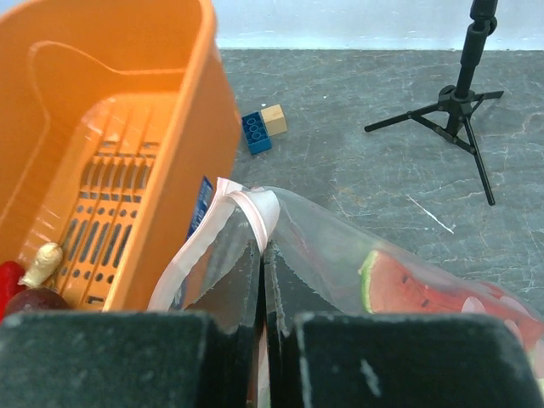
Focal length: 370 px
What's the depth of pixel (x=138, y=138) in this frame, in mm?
453 mm.
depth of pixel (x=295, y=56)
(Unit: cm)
64.9 cm.
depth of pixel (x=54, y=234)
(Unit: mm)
424 mm.
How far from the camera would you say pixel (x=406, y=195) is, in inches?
17.4 in.
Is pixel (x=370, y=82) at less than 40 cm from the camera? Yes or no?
No.
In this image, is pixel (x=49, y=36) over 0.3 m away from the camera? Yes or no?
Yes.
